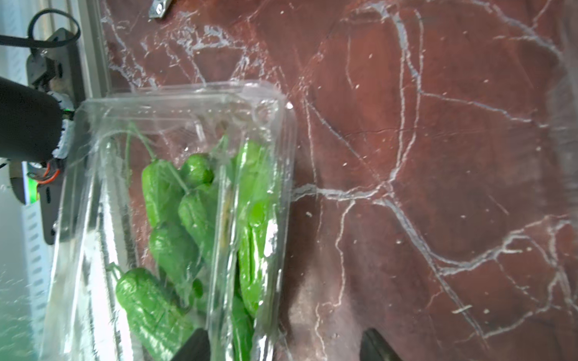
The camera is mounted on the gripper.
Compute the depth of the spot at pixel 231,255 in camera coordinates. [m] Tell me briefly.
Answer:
Along the camera's viewing axis, the spot at pixel 231,255 is 0.142 m out.
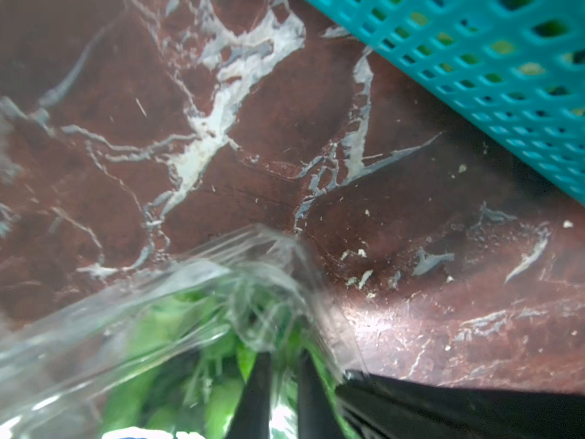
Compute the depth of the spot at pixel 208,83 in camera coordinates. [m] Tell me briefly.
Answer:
Along the camera's viewing axis, the spot at pixel 208,83 is 0.119 m out.
